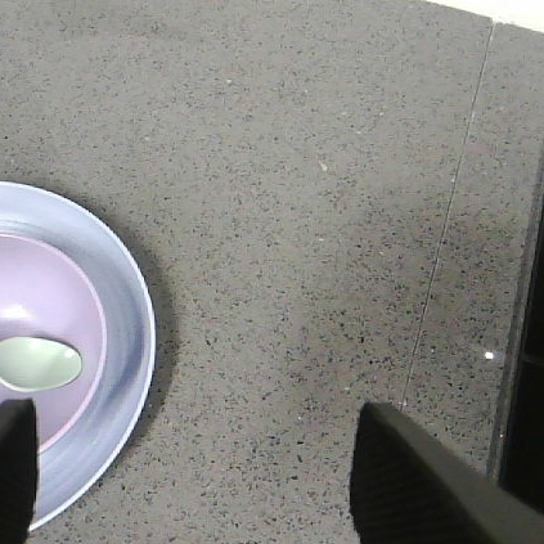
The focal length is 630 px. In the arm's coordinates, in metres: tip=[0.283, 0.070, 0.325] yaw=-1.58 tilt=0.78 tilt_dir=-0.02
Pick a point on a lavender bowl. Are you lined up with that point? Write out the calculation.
Lavender bowl: at (55, 277)
Spot straight below the gripper: (182, 521)
Error right in the picture ≈ -0.077 m
Error up in the picture ≈ 0.132 m
Picture right, in the arm's axes = (cos(yaw), sin(yaw)) = (cos(-1.58), sin(-1.58)) = (-0.009, -1.000)
Picture up, in the arm's axes = (-sin(yaw), cos(yaw)) = (1.000, -0.009)
Move = error right × picture right + error up × picture up = -0.077 × (-0.009, -1.000) + 0.132 × (1.000, -0.009) = (0.133, 0.076) m
Target = tip + move = (0.283, 0.070) + (0.133, 0.076) = (0.416, 0.146) m
Length of the move = √(0.133² + 0.076²) = 0.153 m
Lined up (within 0.02 m)? 0.153 ≥ 0.02, so no
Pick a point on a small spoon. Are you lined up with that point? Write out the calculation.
Small spoon: at (27, 363)
Spot straight below the gripper: (182, 521)
Error right in the picture ≈ -0.091 m
Error up in the picture ≈ 0.084 m
Picture right, in the arm's axes = (cos(yaw), sin(yaw)) = (cos(-1.58), sin(-1.58)) = (-0.009, -1.000)
Picture up, in the arm's axes = (-sin(yaw), cos(yaw)) = (1.000, -0.009)
Move = error right × picture right + error up × picture up = -0.091 × (-0.009, -1.000) + 0.084 × (1.000, -0.009) = (0.085, 0.090) m
Target = tip + move = (0.283, 0.070) + (0.085, 0.090) = (0.368, 0.160) m
Length of the move = √(0.085² + 0.090²) = 0.124 m
Lined up (within 0.02 m)? 0.124 ≥ 0.02, so no
